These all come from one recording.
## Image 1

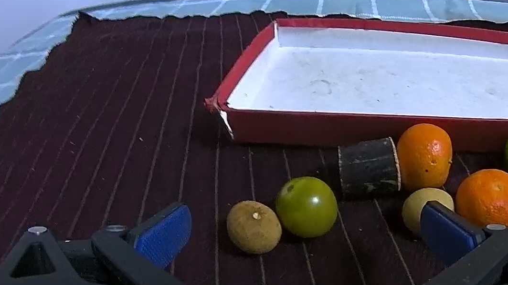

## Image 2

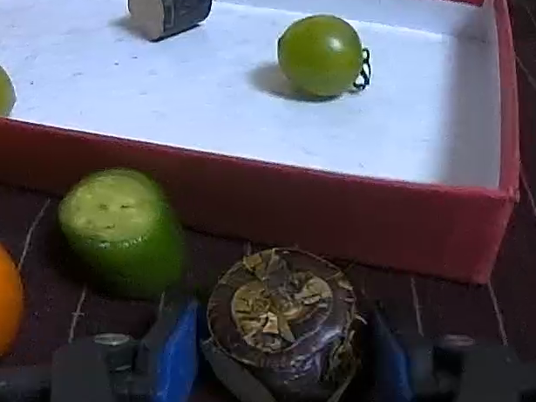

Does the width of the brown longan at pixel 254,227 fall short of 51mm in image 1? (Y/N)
Y
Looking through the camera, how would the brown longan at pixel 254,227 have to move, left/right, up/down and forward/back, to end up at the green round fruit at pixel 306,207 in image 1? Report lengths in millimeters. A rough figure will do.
26 to the right, 10 up, 5 forward
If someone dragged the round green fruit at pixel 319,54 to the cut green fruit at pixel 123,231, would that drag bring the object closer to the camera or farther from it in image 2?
closer
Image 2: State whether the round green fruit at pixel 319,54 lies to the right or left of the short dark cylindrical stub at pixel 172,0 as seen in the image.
right
